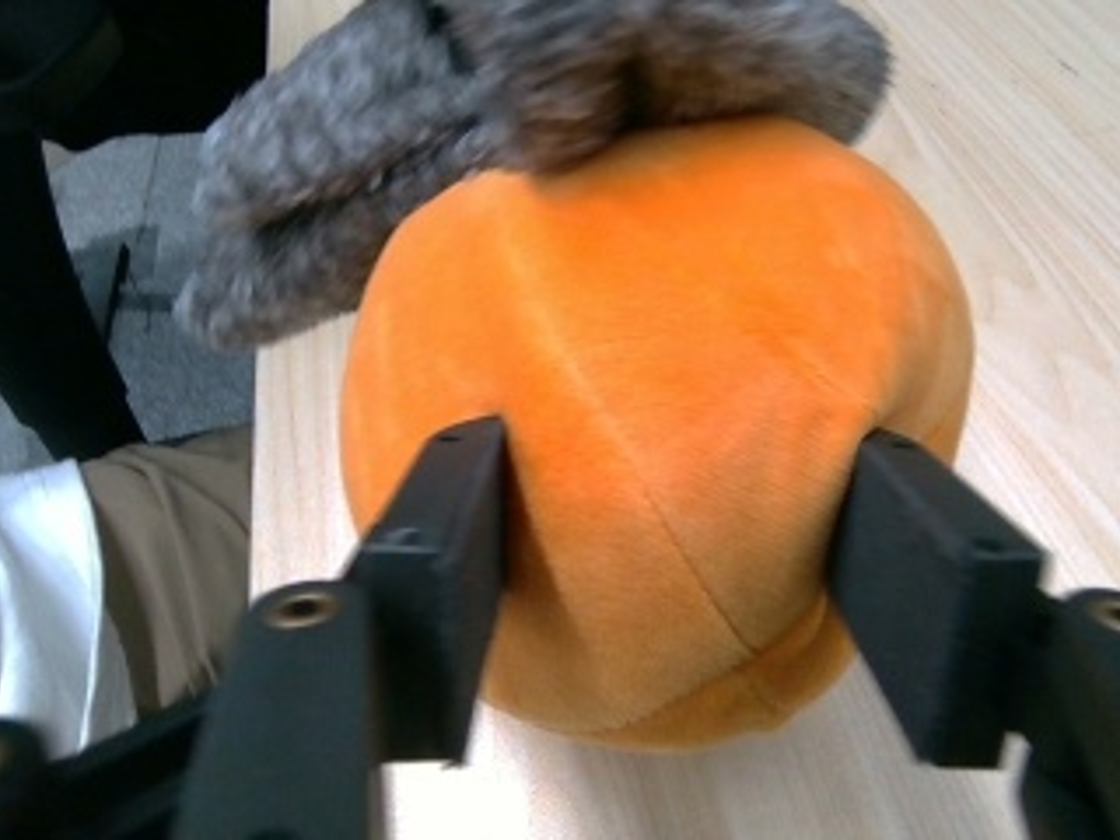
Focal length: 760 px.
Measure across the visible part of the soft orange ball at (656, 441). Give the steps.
Physical span ≈ 9.6 cm
Edge pixels: (656, 131), (656, 747)
Apparent span = 747 - 131 = 616 px
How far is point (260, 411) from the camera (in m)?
0.241
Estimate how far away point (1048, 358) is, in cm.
23.3
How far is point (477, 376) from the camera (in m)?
0.094
